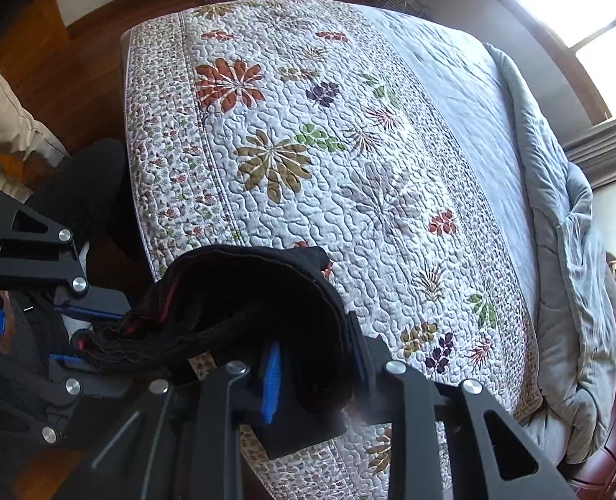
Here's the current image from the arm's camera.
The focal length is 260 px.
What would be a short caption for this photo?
Gripper holding dark cloth over bed

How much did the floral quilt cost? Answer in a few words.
Can't tell from the photo

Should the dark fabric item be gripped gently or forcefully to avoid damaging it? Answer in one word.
Gently

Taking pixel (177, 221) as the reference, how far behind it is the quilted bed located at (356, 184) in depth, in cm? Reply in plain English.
About 8.9 cm further away.

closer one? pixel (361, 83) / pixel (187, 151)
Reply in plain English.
Pixel (187, 151) is the nearer one.

